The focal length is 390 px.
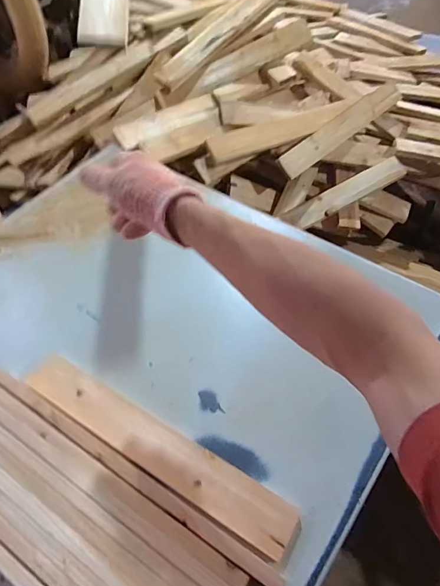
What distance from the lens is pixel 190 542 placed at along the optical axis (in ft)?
1.48

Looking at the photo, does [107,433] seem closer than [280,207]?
Yes

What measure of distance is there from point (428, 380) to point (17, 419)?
53.7 cm

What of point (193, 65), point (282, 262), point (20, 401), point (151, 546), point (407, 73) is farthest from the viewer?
point (407, 73)

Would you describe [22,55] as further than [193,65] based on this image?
Yes

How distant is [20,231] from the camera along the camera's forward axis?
88.3cm

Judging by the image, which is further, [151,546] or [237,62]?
[237,62]

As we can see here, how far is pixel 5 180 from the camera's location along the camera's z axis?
1.30m

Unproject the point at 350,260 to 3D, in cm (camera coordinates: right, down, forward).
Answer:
(25.8, -6.3, 77.5)

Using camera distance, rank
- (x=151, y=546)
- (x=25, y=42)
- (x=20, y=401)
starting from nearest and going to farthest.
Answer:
(x=151, y=546), (x=20, y=401), (x=25, y=42)

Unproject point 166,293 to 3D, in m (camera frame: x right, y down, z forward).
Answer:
(-0.099, 0.002, 0.728)

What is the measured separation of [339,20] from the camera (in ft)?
6.13

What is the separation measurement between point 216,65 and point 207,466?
3.414ft

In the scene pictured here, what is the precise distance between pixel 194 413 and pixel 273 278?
35.4cm

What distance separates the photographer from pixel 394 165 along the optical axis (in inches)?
44.29

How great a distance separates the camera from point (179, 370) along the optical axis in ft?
2.15

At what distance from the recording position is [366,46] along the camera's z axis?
164.2 centimetres

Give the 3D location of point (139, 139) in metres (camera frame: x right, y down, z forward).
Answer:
(-0.197, -0.376, 0.979)

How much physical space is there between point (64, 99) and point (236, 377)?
987 mm

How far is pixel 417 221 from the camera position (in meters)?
1.28

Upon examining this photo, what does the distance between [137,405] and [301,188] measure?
805mm

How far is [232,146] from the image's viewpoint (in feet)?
3.49

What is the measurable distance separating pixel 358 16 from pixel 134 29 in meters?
1.25
